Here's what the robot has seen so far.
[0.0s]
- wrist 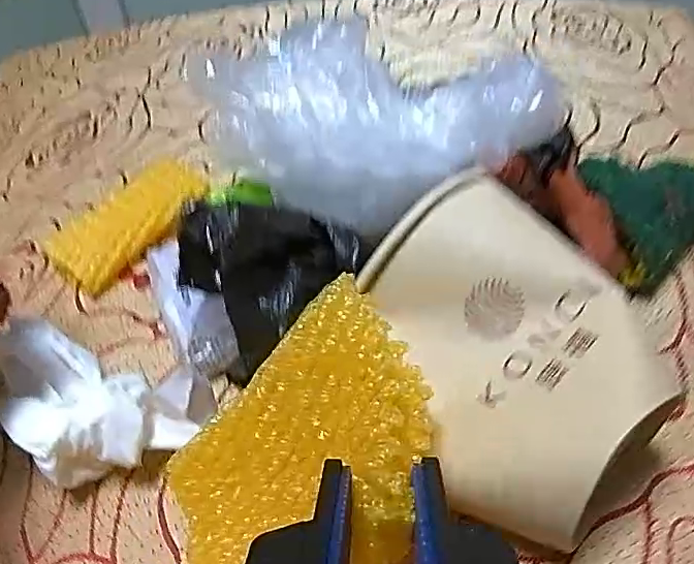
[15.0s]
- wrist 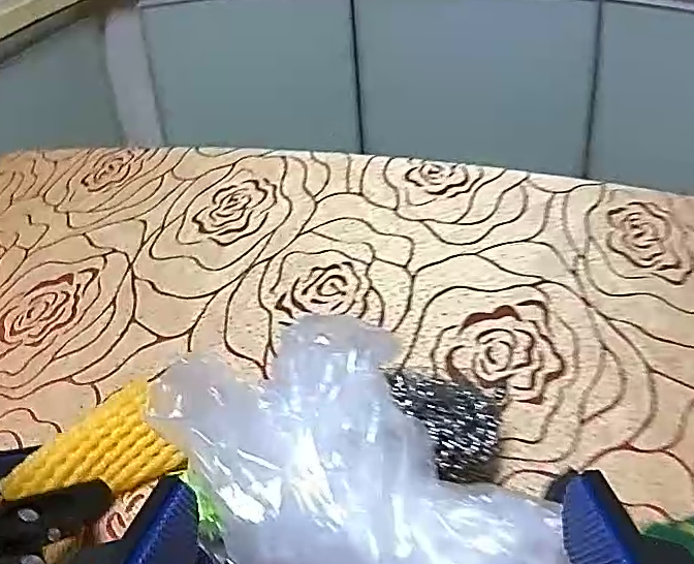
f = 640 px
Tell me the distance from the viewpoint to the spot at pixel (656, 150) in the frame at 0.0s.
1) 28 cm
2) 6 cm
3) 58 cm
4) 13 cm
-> 1
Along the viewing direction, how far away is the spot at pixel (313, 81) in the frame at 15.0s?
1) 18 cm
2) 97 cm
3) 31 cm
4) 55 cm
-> 2
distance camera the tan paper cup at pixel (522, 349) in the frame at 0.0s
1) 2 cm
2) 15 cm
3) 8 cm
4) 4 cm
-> 2
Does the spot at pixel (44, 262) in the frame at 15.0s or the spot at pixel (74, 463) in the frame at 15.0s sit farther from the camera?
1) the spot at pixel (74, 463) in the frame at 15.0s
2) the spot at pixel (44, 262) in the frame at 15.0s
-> 2
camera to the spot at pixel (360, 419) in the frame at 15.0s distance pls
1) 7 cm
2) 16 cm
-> 2
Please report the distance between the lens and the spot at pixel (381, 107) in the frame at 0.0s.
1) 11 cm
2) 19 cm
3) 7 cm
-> 2
